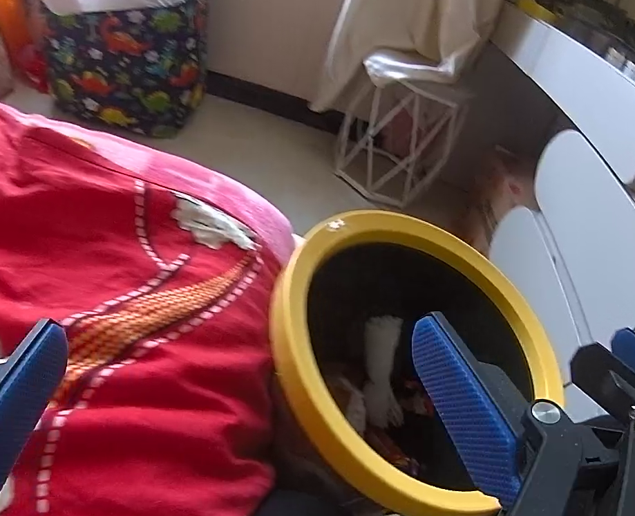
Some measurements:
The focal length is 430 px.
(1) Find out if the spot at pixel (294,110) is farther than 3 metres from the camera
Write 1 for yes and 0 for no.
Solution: 0
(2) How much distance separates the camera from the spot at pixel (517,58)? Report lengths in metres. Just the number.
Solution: 0.961
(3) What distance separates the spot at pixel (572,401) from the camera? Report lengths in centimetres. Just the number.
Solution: 52.2
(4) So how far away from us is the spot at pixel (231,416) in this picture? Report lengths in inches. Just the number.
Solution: 9.7
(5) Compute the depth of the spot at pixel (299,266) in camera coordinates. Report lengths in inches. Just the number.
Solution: 11.6
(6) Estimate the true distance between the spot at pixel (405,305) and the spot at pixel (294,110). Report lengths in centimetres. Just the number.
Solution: 124.0
